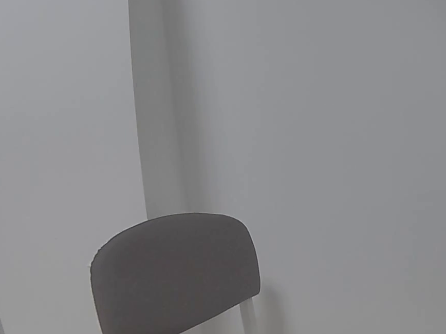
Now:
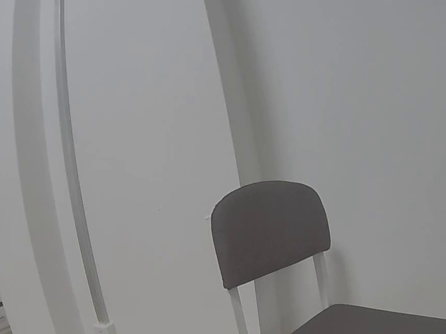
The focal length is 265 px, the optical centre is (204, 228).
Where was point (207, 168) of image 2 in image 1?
[110, 193]
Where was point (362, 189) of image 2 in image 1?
[301, 221]
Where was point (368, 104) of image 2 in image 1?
[313, 124]
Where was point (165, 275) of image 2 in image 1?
[65, 316]
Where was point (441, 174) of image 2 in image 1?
[392, 207]
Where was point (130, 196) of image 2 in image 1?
[26, 221]
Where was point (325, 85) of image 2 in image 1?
[266, 100]
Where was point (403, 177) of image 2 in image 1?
[349, 209]
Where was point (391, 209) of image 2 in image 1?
[333, 245]
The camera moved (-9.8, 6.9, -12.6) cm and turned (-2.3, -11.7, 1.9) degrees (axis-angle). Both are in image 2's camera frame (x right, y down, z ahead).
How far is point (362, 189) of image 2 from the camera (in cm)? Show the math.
Same point in image 1: (301, 221)
Lens distortion: too large to triangulate
Estimated depth ≈ 79.1 cm
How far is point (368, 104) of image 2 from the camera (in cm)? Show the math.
Same point in image 1: (313, 124)
Lens distortion: too large to triangulate
Estimated depth ≈ 73.1 cm
